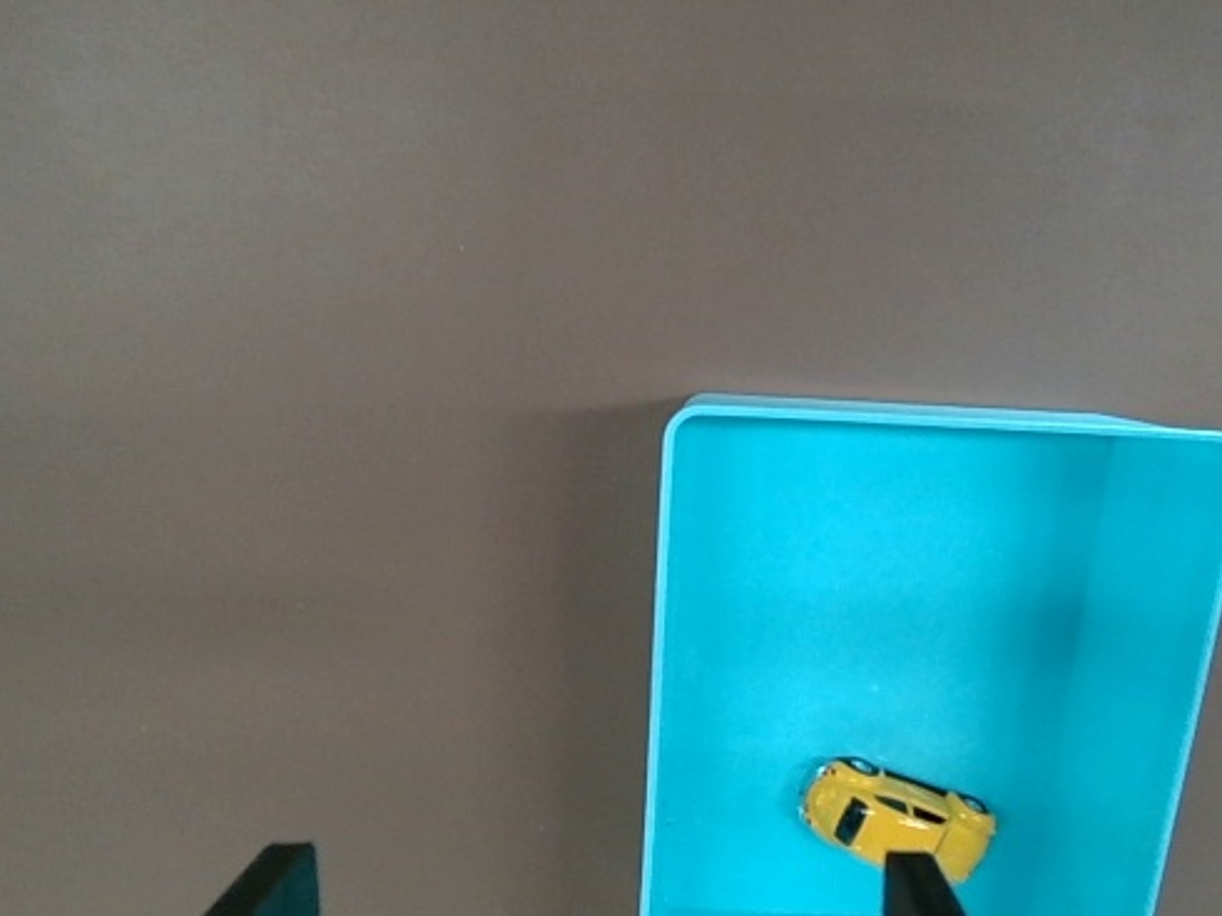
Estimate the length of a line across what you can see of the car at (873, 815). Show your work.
Real size ≈ 10.1 cm
Edges: (804, 794), (985, 850)
Size in the image = √((985 − 804)² + (850 − 794)²) = 189 px
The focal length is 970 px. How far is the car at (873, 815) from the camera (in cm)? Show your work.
Depth = focal length × real size ÷ size in the image = 970 × 10.1 ÷ 189 = 51.8 cm
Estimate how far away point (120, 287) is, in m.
0.464
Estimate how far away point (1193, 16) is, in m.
0.440
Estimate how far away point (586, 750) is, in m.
0.530
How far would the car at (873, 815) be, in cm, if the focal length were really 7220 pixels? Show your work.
Depth = focal length × real size ÷ size in the image = 7220 × 10.1 ÷ 189 = 385.8 cm
